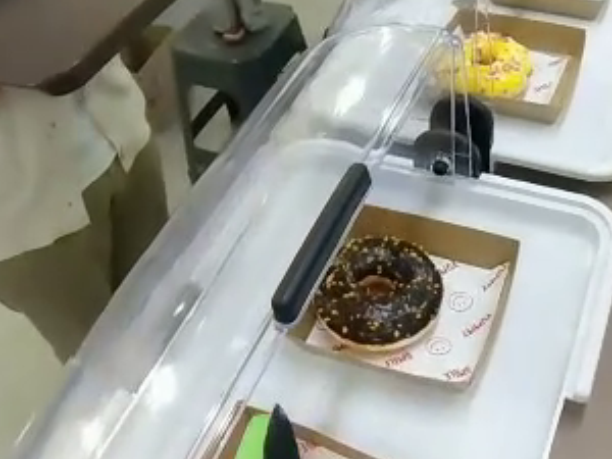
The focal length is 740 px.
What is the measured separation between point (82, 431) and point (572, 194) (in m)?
0.40

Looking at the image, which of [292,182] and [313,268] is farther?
[292,182]

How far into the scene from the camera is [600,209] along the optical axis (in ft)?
1.77

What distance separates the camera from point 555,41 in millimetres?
705

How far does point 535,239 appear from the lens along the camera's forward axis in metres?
0.55

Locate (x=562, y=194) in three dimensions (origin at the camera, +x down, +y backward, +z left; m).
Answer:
(-0.027, -0.560, -0.202)

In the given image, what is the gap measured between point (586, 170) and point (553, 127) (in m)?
0.07

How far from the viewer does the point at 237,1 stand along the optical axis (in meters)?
1.64

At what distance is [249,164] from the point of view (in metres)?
0.44

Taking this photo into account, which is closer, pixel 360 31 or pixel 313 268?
pixel 313 268

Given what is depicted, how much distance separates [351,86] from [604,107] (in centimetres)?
31.0

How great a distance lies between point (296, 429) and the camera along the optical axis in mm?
476

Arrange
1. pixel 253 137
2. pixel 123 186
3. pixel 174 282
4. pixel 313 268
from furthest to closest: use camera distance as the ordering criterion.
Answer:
1. pixel 123 186
2. pixel 253 137
3. pixel 174 282
4. pixel 313 268

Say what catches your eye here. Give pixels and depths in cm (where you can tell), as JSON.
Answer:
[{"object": "yellow donut", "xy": [492, 66], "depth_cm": 66.0}, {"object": "chocolate donut", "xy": [376, 290], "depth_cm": 51.9}, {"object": "clear domed lid", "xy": [168, 386]}, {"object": "black handle", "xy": [319, 241], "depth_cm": 33.8}, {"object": "white serving tray", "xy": [574, 339], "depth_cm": 49.1}, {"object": "white liner paper", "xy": [472, 315], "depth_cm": 51.8}]

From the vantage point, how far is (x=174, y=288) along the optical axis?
0.40 metres

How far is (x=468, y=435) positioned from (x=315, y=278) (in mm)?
201

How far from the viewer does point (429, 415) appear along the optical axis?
47.8cm

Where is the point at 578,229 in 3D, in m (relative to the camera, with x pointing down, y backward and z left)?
(0.001, -0.548, -0.211)
